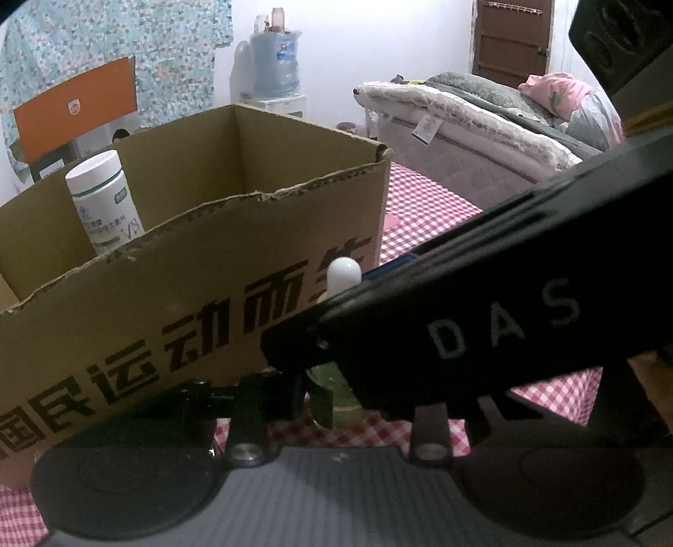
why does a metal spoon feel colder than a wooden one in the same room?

Metal conducts heat away from your hand faster than wood does, even though both are at the same temperature.

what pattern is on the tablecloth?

red and white checks

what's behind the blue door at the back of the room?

The door at the back is brown, not blue, and it looks shut, so you can't see what's behind it.

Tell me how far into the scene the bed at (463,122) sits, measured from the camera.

Roughly 500 mm from the viewpoint.

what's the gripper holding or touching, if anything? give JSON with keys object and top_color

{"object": "small bottle", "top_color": "white"}

